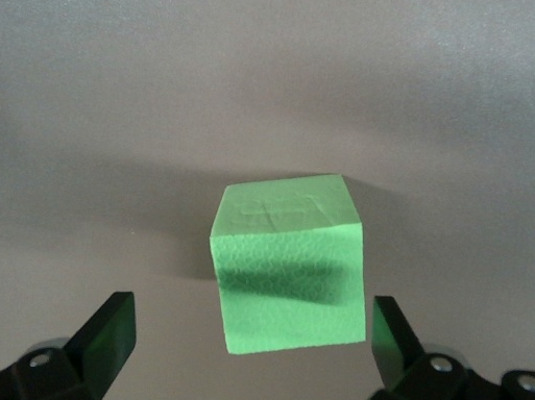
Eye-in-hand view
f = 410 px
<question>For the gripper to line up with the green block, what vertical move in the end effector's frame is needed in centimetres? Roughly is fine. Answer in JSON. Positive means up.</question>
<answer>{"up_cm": 3}</answer>
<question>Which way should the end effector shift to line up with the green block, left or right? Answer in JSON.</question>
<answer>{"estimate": "right"}</answer>
